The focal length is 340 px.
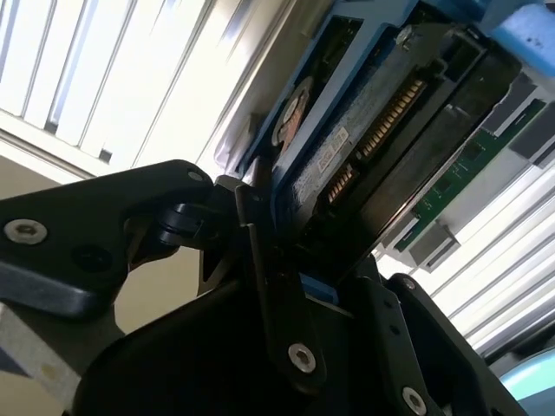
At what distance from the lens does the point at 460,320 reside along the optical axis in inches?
14.12

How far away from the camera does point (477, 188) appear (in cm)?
27.0

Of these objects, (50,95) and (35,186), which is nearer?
(50,95)

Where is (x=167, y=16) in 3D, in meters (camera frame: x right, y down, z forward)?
(-0.069, -0.121, 0.211)

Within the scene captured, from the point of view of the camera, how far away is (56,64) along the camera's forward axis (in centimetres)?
22.5

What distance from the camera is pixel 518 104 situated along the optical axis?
0.21m

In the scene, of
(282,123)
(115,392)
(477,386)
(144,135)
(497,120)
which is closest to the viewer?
(115,392)

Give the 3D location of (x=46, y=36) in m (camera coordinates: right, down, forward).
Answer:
(-0.147, -0.111, 0.216)

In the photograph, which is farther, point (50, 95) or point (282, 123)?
point (50, 95)

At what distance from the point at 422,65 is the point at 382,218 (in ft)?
0.13

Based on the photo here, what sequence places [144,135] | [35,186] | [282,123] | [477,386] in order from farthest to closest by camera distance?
[35,186] → [144,135] → [282,123] → [477,386]

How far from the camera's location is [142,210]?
0.277 feet

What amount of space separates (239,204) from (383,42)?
0.07m

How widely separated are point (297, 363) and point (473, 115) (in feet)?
0.23

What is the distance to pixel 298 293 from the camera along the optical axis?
0.262 feet

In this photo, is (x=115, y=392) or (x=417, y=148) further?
(x=417, y=148)

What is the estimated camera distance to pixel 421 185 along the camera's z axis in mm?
88

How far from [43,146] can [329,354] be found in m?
0.27

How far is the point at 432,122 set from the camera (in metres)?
0.08

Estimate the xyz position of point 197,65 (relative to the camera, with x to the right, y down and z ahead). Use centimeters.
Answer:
(-5.4, -9.7, 22.6)

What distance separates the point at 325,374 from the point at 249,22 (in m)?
0.21

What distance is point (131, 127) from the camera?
24.7cm

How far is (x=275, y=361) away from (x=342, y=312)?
38 mm
